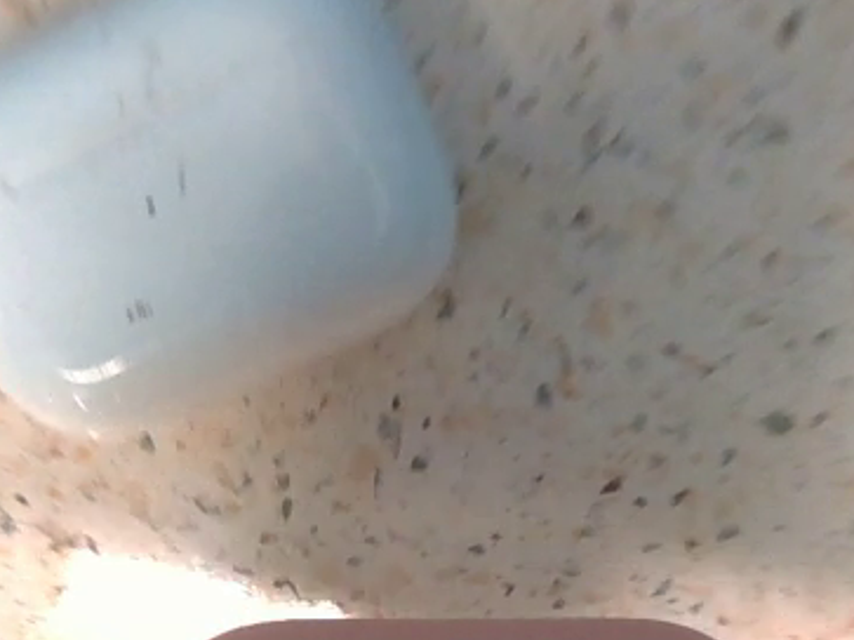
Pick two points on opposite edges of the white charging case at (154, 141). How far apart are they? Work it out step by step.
Physical size: about 4.3 cm
Edges: (91, 8), (265, 374)
Size in the image = sqrt((265 - 91)^2 + (374 - 8)^2) = 405 px
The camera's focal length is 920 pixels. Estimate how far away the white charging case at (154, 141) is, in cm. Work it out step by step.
Distance = focal length * physical size / size in the image = 920 * 4.3 / 405 = 9.8 cm
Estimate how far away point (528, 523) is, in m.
0.12
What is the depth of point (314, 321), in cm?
10.2
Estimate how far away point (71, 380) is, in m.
0.10
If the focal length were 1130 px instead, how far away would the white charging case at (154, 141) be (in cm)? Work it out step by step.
Distance = focal length * physical size / size in the image = 1130 * 4.3 / 405 = 12.0 cm
